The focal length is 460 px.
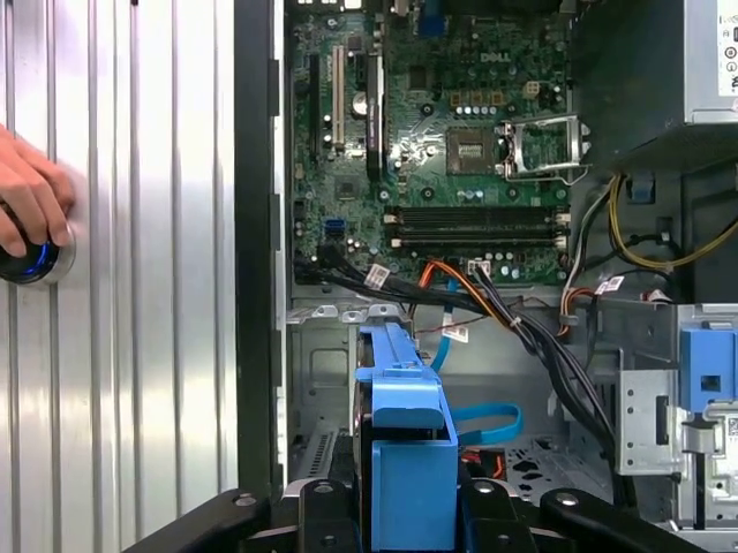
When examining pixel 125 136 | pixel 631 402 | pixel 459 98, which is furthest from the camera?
pixel 125 136

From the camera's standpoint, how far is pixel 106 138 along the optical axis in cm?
43.0

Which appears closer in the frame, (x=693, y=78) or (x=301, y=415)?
(x=693, y=78)

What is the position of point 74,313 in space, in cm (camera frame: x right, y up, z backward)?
(-27.7, -3.0, -43.0)

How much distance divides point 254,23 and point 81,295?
1.037 feet

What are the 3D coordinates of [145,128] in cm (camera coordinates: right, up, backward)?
(-20.9, 14.5, -42.9)

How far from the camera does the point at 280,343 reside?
25.7 centimetres

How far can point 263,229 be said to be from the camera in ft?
0.82

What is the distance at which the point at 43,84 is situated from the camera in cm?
43.1

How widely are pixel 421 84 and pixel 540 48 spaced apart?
110 millimetres

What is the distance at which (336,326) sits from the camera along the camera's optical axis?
0.42m

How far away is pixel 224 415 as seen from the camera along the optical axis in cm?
42.9

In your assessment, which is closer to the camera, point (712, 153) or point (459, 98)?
point (712, 153)

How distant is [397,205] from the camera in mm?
391

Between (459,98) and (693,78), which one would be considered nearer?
(693,78)

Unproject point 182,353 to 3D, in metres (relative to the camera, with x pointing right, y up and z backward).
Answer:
(-0.173, -0.067, -0.429)

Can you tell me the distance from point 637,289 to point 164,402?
1.425 ft

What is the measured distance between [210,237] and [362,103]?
18.6cm

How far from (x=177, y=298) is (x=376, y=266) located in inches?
8.27

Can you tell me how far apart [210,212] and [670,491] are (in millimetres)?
410

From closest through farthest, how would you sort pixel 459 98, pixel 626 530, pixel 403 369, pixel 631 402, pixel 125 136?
pixel 626 530 < pixel 403 369 < pixel 631 402 < pixel 459 98 < pixel 125 136

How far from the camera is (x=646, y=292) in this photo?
365mm

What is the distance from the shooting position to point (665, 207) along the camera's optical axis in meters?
0.41
